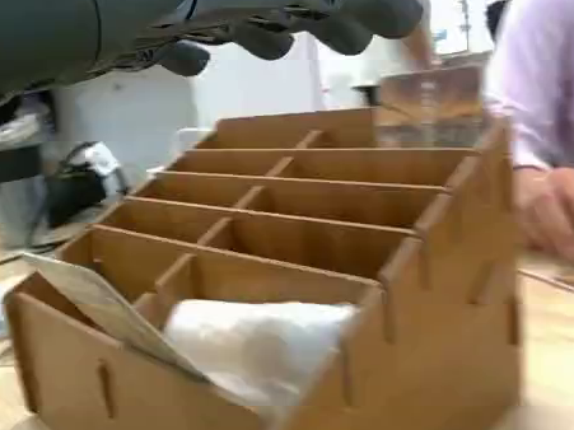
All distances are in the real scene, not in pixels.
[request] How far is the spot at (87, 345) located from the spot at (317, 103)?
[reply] approx. 526 millimeters
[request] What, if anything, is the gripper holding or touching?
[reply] Nothing that can be seen
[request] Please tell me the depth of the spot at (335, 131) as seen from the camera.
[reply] approx. 286 millimeters
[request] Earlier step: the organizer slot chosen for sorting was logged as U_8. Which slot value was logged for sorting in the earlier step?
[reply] The slot logged for sorting was U_8.
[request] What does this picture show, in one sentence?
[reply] It shows a close view of a brown compartmented organizer on a table, beneath the dark fingers of a gripper.
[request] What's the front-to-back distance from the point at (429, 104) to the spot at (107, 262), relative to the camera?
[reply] approx. 57 millimeters
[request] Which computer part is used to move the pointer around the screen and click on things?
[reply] The mouse
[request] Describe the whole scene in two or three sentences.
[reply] A brown wooden organizer with several tiered compartments stands on a light tabletop, with a white item in one front compartment and a thin flat piece leaning in another. Dark gripper parts reach across the top of the view. A person in a light-colored top is partly visible on the right, and the background is a blurry, bright room.
